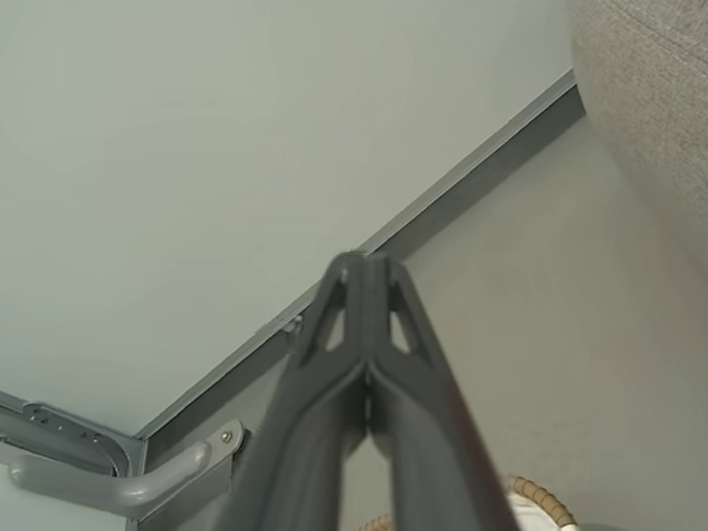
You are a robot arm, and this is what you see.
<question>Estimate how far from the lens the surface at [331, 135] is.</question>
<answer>Approx. 67.1 centimeters</answer>
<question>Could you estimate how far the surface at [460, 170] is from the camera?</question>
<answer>Approx. 73.0 centimeters</answer>
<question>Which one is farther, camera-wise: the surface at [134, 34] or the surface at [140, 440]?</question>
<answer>The surface at [140, 440]</answer>
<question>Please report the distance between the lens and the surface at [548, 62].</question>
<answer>Approx. 65.8 centimeters</answer>
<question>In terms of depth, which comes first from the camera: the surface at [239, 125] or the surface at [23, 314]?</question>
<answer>The surface at [239, 125]</answer>
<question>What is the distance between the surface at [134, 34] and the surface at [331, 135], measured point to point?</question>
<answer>Approx. 22.5 centimeters</answer>
